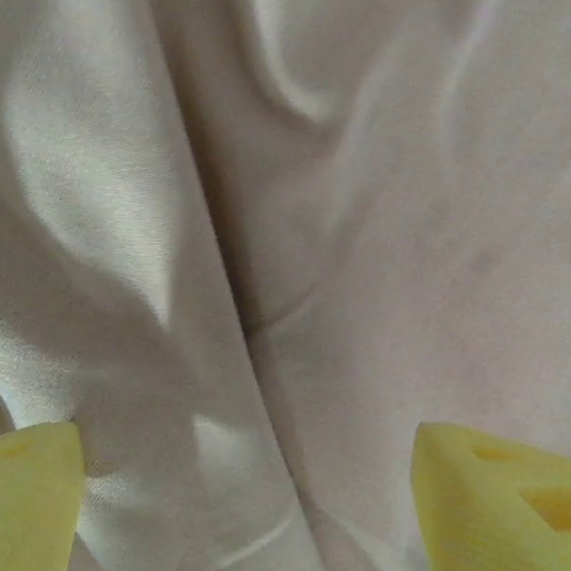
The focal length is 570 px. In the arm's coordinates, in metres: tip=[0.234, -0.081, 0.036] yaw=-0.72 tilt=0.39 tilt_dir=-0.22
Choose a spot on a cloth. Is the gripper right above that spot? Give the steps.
Cloth: at (246, 181)
Where the gripper would land: (208, 389)
Error right in the picture: about 0.008 m
Error up in the picture: about 0.041 m
Picture right, in the arm's axes = (cos(yaw), sin(yaw)) = (cos(-0.72), sin(-0.72)) = (0.752, -0.659)
Picture up, in the arm's axes = (-sin(yaw), cos(yaw)) = (0.659, 0.752)
Move = error right * picture right + error up * picture up = 0.008 * (0.752, -0.659) + 0.041 * (0.659, 0.752) = (0.033, 0.026) m
New position = tip + move = (0.234, -0.081) + (0.033, 0.026) = (0.267, -0.055) m
Distance to move = sqrt(0.033^2 + 0.026^2) = 0.042 m
Lined up (within 0.02 m)? 0.042 >= 0.02, so no
